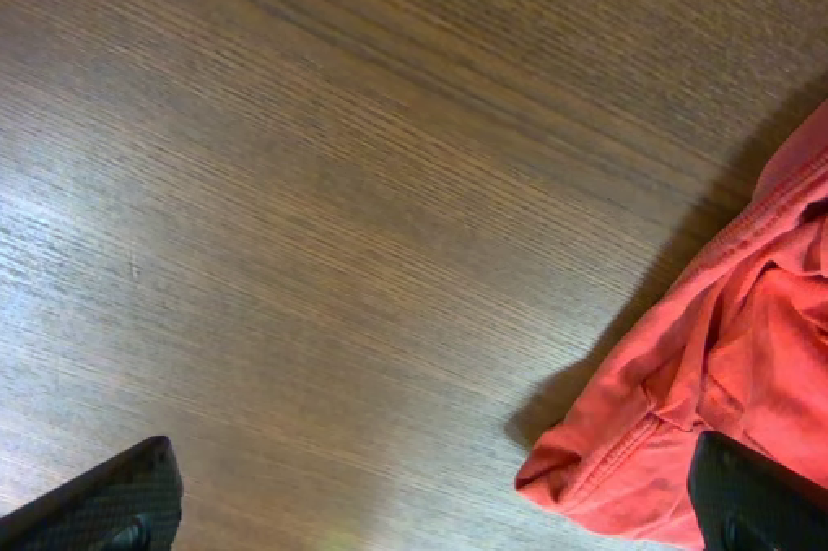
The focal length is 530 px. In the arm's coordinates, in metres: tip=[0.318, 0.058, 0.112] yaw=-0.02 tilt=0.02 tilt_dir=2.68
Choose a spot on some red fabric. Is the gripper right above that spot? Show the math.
Red fabric: at (789, 353)
Where the gripper would land: (444, 227)
Error right in the picture ≈ 0.133 m
Error up in the picture ≈ -0.041 m
Picture right, in the arm's axes = (cos(yaw), sin(yaw)) = (cos(-0.02), sin(-0.02)) = (1.000, -0.020)
Picture up, in the arm's axes = (-sin(yaw), cos(yaw)) = (0.020, 1.000)
Move = error right × picture right + error up × picture up = 0.133 × (1.000, -0.020) + (-0.041) × (0.020, 1.000) = (0.132, -0.044) m
Target = tip + move = (0.318, 0.058) + (0.132, -0.044) = (0.450, 0.014) m
Length of the move = √(0.132² + (-0.044)²) = 0.139 m
Lined up (within 0.02 m)? 0.139 ≥ 0.02, so no
